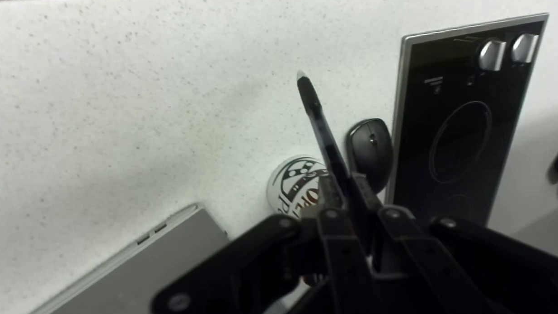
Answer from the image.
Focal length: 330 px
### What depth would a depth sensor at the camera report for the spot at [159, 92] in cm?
29.3 centimetres

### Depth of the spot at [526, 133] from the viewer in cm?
63.3 centimetres

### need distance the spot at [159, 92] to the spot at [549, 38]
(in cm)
61.3 centimetres

